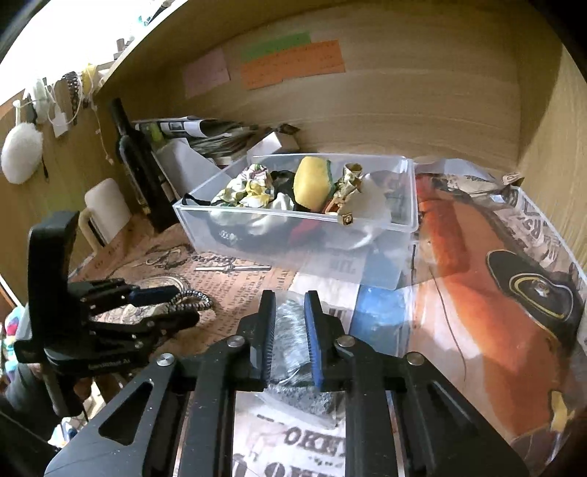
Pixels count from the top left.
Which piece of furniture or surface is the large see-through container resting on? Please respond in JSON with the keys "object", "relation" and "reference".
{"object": "see-through container", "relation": "on", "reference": "table"}
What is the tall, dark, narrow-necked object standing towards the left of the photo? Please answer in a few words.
A dark bottle
Which has the larger distance to the camera, pixel 197,273 or pixel 263,119? Format: JSON
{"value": "pixel 263,119"}
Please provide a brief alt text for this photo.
Robot grippers at a cluttered, graphic-covered table
The spot at 249,187 closer than 42 cm to the lens? Format: JSON
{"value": true}
